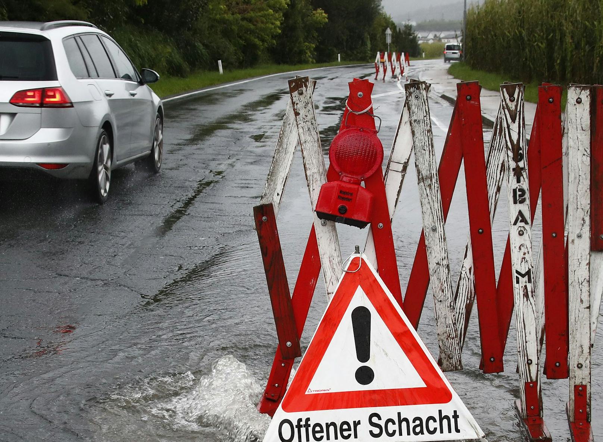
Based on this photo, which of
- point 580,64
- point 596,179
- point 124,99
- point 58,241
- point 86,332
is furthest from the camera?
point 580,64

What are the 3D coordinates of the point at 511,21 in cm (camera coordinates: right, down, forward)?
(686, -654, 5444)

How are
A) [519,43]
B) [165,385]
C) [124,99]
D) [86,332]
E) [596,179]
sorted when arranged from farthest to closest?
[519,43] → [124,99] → [86,332] → [165,385] → [596,179]

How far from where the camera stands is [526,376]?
6.84 m

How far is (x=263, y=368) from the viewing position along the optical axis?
8.48 metres

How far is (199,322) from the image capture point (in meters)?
9.89

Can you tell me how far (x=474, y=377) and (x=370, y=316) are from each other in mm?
2205

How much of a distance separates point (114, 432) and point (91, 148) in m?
8.62

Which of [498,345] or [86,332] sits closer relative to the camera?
[498,345]

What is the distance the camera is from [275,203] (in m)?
6.84

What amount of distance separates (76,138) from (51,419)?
7954 millimetres

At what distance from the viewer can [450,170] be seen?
6.84 meters

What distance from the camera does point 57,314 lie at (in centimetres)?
1009

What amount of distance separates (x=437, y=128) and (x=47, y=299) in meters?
19.7

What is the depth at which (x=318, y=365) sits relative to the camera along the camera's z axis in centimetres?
615

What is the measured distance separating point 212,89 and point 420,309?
48.0 metres

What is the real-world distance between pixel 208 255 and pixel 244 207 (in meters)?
3.71

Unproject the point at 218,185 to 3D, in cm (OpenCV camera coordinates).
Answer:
(-95, -40, 1886)

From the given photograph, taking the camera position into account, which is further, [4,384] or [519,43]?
[519,43]

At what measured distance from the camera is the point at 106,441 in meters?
6.93

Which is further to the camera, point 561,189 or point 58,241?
point 58,241

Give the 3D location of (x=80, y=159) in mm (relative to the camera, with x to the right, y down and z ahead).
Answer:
(-2018, -560, 15195)

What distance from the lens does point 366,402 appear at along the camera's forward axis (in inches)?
241
